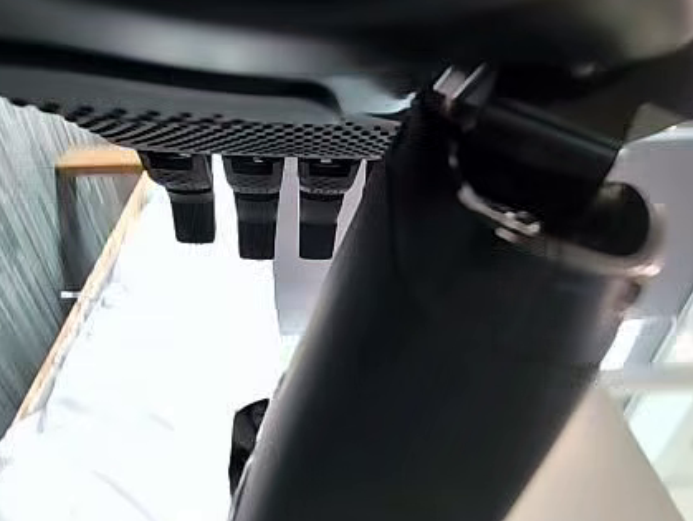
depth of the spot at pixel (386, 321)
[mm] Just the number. 68
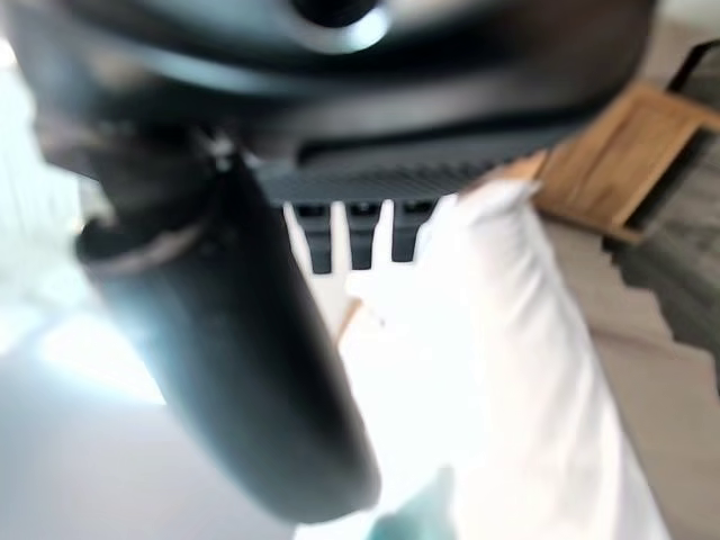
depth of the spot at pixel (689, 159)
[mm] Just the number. 1089
